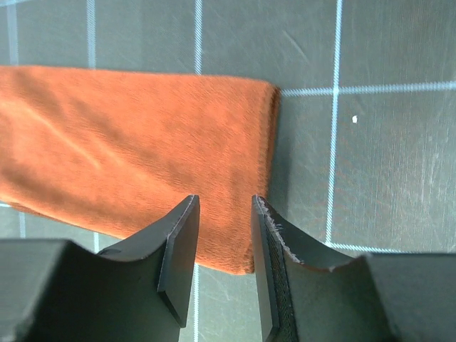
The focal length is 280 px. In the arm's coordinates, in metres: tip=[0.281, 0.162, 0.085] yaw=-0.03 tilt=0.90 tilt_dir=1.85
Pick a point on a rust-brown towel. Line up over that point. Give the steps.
Rust-brown towel: at (103, 149)
Going straight down, the gripper lands at: (251, 194)
Gap right in the image ~ -0.134 m
Gap up in the image ~ 0.033 m
Image right, in the arm's axes = (cos(yaw), sin(yaw)) = (cos(-0.03), sin(-0.03)) = (1.000, -0.030)
Image up, in the arm's axes = (-sin(yaw), cos(yaw)) = (0.030, 1.000)
Move = gap right * image right + gap up * image up = -0.134 * (1.000, -0.030) + 0.033 * (0.030, 1.000) = (-0.133, 0.037) m
Goal = tip + move = (0.281, 0.162) + (-0.133, 0.037) = (0.148, 0.199) m
Length of the move = sqrt((-0.133)**2 + 0.037**2) = 0.138 m
Lined up to begin with (within 0.02 m)? 0.138 >= 0.02, so no
